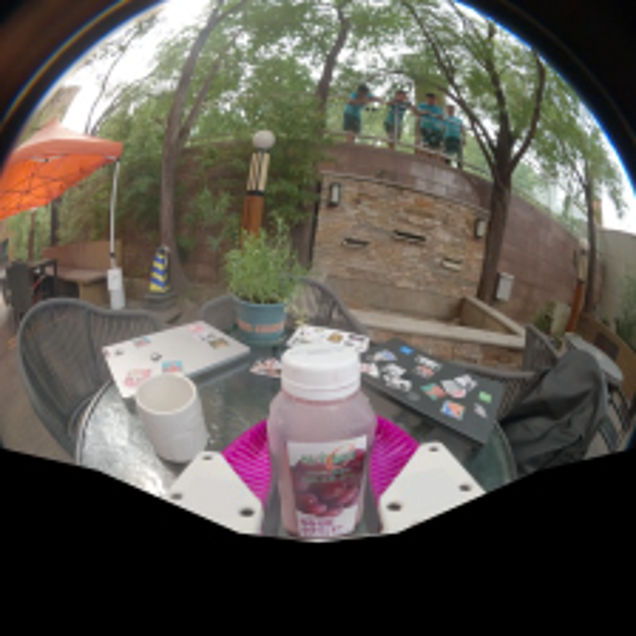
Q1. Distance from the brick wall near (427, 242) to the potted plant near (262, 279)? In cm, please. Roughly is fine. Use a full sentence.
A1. A straight line from the potted plant near (262, 279) to the brick wall near (427, 242) would be 312 cm long.

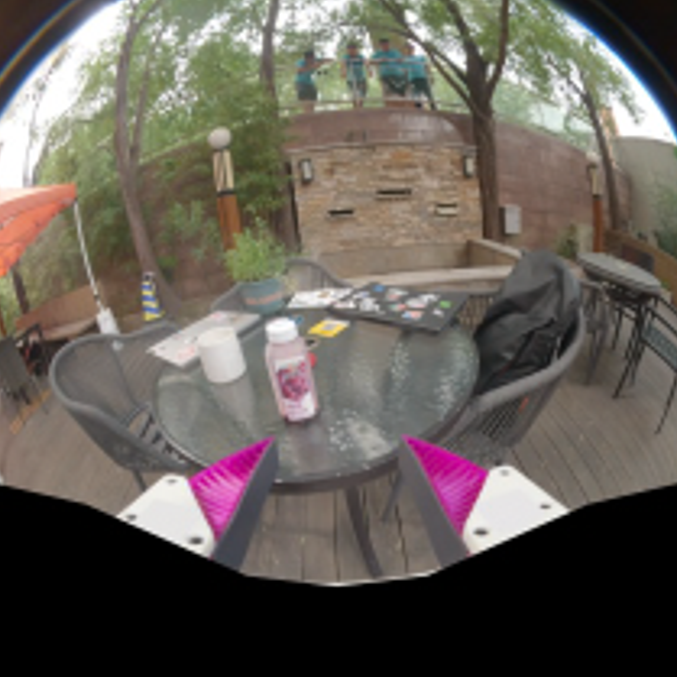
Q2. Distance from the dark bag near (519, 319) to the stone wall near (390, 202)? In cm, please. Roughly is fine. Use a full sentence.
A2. A straight line from the stone wall near (390, 202) to the dark bag near (519, 319) would be 309 cm long.

